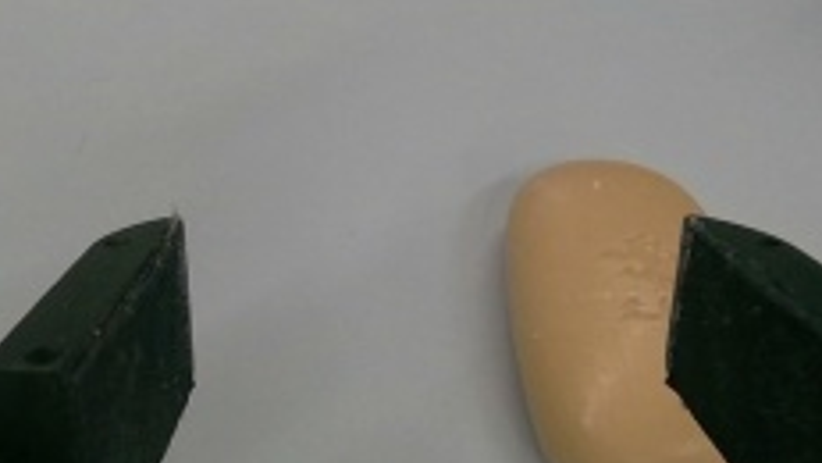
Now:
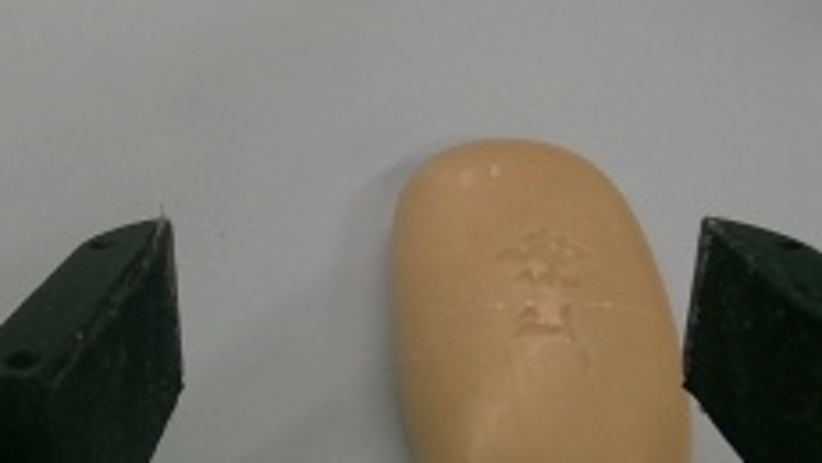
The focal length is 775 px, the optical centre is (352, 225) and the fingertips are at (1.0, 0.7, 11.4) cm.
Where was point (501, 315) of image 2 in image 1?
[608, 303]
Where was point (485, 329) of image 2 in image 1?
[595, 314]
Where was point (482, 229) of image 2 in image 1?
[587, 233]
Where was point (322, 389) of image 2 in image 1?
[444, 366]
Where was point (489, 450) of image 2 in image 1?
[602, 414]
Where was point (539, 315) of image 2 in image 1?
[640, 303]
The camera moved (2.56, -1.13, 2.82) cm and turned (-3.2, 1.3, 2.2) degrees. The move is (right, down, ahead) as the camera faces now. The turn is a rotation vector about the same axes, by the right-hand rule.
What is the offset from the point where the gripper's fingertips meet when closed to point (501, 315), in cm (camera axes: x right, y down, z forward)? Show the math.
In image 1: (608, 303)
Lens distortion: small
Corrected for the turn = (608, 303) rotated by (3.2, -1.3, -2.2) degrees = (590, 250)
Parallax in x = 590 - 501 = 89 px
Pixels from centre = 590 - 352 = 238 px
Depth = (focal length * move right - pixels from centre * move ahead) / parallax = (775 * 2.56 - 238 * 2.82) / 89 = (1984 - 671.16) / 89 = 1312.84 / 89 = 14.8 cm
Right of the camera = (x - centre x) * depth / focal length = (501 - 352) * 14.8 / 775 = 2.8 cm
Down from the camera = (y - centre y) * depth / focal length = (315 - 225) * 14.8 / 775 = 1.7 cm
From the fingertips = (right, down, depth) - fingertips = (2.8, 1.7, 14.8) - (1.0, 0.7, 11.4) = (1.8, 1.0, 3.4) cm
Between the fingers? no
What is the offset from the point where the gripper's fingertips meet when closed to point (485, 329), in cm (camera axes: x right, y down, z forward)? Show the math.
In image 1: (595, 314)
Lens distortion: small
Corrected for the turn = (595, 314) rotated by (3.2, -1.3, -2.2) degrees = (577, 261)
Parallax in x = 577 - 485 = 92 px
Pixels from centre = 577 - 352 = 225 px
Depth = (focal length * move right - pixels from centre * move ahead) / parallax = (775 * 2.56 - 225 * 2.82) / 92 = (1984 - 634.5) / 92 = 1349.5 / 92 = 14.7 cm
Right of the camera = (x - centre x) * depth / focal length = (485 - 352) * 14.7 / 775 = 2.5 cm
Down from the camera = (y - centre y) * depth / focal length = (329 - 225) * 14.7 / 775 = 2.0 cm
From the fingertips = (right, down, depth) - fingertips = (2.5, 2.0, 14.7) - (1.0, 0.7, 11.4) = (1.5, 1.3, 3.3) cm
Between the fingers? no
